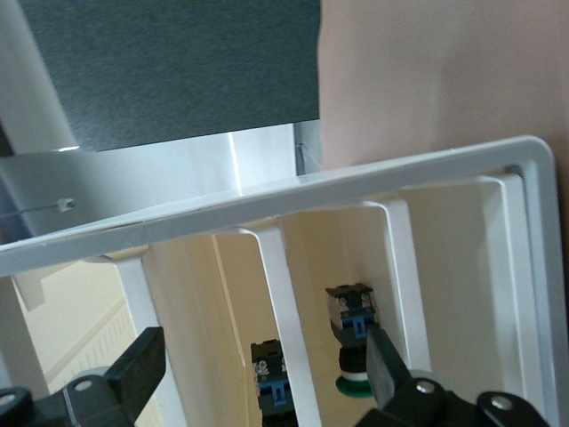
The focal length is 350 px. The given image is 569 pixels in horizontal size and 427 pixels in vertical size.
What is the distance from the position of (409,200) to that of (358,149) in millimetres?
292

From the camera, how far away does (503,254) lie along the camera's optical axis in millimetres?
200

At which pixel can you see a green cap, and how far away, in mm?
(355, 385), 254 mm

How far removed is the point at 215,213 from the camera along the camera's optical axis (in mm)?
153

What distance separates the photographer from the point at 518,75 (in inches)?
7.87

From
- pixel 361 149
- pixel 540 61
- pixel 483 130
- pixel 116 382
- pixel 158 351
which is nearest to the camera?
pixel 116 382

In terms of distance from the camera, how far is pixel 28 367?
0.164m

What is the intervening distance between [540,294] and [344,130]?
1.183 ft

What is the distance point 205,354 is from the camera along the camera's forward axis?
0.849 ft

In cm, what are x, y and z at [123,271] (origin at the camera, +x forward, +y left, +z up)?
(15.8, 7.6, -2.5)

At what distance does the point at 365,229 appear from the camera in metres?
0.231

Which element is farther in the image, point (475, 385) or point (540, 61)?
point (475, 385)

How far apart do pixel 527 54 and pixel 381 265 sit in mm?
145

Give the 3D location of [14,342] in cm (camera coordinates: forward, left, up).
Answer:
(15.9, 12.7, -5.9)

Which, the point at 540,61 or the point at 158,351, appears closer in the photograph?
the point at 158,351

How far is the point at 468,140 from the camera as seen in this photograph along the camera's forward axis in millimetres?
252

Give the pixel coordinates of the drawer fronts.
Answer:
(276, 294)

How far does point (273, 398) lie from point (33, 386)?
0.438 ft

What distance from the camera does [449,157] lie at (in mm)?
170
